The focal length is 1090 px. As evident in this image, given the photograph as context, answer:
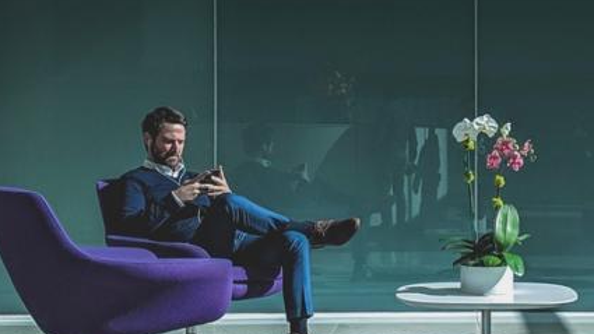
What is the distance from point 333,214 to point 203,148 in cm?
86

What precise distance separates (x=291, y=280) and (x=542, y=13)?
2.44 meters

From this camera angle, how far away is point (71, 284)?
422 centimetres

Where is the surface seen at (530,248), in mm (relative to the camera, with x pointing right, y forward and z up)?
(1390, 6447, -488)

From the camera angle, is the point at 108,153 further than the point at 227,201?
Yes

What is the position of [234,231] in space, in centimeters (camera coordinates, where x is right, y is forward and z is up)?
(-30, 538, -31)

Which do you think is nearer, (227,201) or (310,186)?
(227,201)

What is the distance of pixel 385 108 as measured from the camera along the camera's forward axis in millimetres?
6487

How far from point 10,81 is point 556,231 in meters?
3.38

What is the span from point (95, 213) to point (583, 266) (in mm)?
2918

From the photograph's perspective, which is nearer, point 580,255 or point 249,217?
point 249,217

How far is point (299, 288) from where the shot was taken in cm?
509

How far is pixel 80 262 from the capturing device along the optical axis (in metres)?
4.21

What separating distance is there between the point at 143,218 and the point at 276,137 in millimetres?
1469

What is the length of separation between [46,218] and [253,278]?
4.16 ft

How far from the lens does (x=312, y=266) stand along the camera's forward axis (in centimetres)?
662

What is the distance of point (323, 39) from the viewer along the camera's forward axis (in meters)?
6.53

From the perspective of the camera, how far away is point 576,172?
20.9ft

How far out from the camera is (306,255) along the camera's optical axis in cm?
514

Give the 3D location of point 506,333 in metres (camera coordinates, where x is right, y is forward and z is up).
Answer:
(1.14, 5.93, -0.91)

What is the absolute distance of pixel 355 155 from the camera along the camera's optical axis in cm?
653
